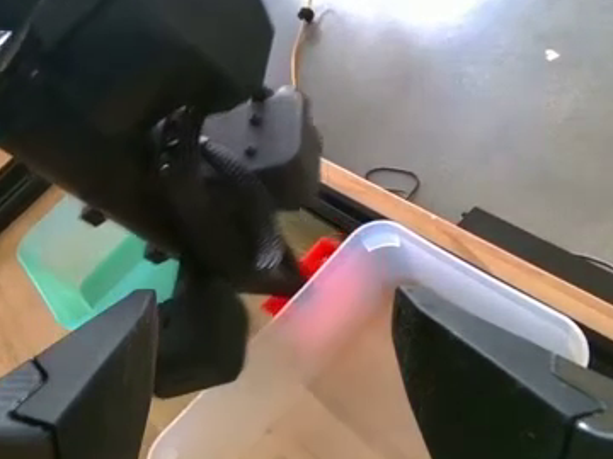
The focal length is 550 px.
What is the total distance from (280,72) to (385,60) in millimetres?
385

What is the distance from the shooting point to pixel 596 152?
1373mm

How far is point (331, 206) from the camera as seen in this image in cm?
40.3

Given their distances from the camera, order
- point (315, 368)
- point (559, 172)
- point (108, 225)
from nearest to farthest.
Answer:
point (315, 368)
point (108, 225)
point (559, 172)

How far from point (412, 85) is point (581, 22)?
46.8 centimetres

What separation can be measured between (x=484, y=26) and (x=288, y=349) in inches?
66.26

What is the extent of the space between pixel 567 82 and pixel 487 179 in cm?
35.5

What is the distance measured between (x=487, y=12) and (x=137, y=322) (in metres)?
1.92

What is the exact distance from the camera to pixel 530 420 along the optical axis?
0.07 m

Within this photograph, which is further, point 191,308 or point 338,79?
point 338,79

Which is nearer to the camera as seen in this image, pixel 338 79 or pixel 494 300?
pixel 494 300

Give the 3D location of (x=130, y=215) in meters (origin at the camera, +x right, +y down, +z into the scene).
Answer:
(-0.068, -0.006, 0.207)

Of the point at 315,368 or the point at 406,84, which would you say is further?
the point at 406,84

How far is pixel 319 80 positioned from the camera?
6.187ft

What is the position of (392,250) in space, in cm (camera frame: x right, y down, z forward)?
(4.7, 1.2, 32.5)

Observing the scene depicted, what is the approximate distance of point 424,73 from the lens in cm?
172.7

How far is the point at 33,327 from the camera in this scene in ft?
1.48

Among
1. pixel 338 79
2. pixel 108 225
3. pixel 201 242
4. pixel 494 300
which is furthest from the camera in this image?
pixel 338 79

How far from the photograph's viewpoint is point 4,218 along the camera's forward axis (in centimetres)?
55.1

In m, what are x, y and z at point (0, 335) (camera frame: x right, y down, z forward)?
(-0.271, 0.095, 0.461)

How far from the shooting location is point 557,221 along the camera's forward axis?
1.30m

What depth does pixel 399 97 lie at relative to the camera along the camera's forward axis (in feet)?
5.59
